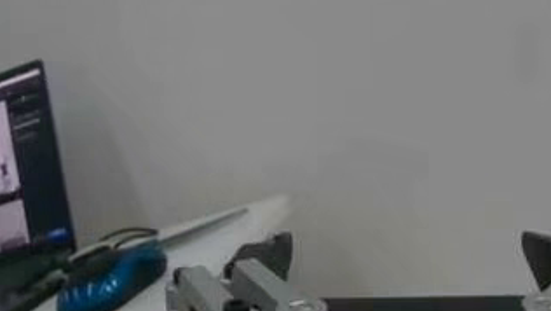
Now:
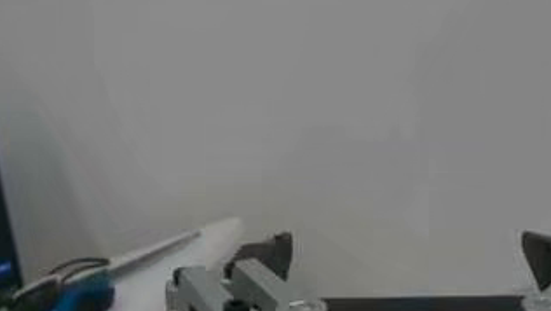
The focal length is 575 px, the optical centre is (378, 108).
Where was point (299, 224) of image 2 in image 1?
[335, 209]
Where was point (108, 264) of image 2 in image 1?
[158, 235]
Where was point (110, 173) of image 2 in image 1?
[161, 147]
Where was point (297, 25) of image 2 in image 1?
[351, 7]
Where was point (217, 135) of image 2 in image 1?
[266, 114]
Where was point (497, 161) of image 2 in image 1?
[548, 153]
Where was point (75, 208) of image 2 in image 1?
[126, 179]
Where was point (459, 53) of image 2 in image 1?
[514, 41]
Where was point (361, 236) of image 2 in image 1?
[405, 222]
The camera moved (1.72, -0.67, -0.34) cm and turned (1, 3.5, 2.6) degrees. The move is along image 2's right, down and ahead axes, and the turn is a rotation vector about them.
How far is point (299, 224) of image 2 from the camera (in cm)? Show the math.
In image 1: (335, 209)
Lens distortion: small
Without the rotation = (335, 209) rotated by (-1, -3.5, -2.6) degrees = (304, 223)
Shift in x = 304 − 299 = 5 px, too small to triangulate
Estimated depth ≈ 72.7 cm
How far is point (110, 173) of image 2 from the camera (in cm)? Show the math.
In image 1: (161, 147)
Lens distortion: small
Without the rotation = (161, 147) rotated by (-1, -3.5, -2.6) degrees = (122, 169)
Shift in x = 122 − 110 = 12 px
Pixels from centre = 122 − 378 = -256 px
Depth = (focal length × move right − pixels from centre × move ahead) ÷ shift = (575 × 1.72 − (-256) × (-0.34)) ÷ 12 = (989 − 87.04) ÷ 12 = 901.96 ÷ 12 = 75.2 cm
